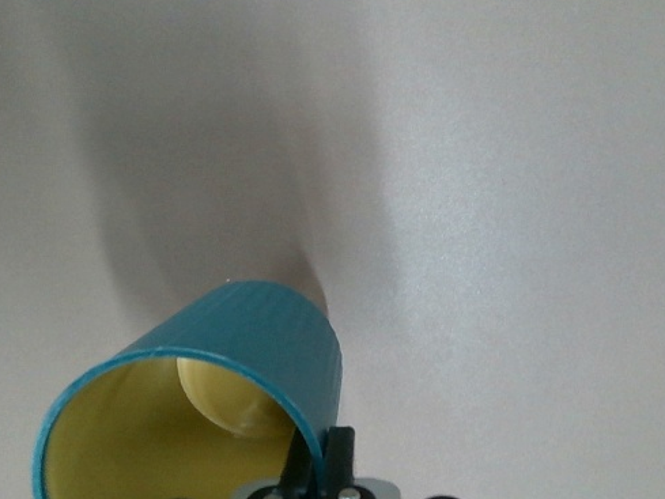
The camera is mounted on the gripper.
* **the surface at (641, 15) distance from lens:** 22.5 centimeters
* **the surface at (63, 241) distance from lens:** 25.2 centimeters
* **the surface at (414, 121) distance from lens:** 23.7 centimeters
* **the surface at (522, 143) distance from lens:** 23.7 centimeters
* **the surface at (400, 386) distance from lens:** 26.0 centimeters
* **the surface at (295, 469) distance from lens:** 13.2 centimeters
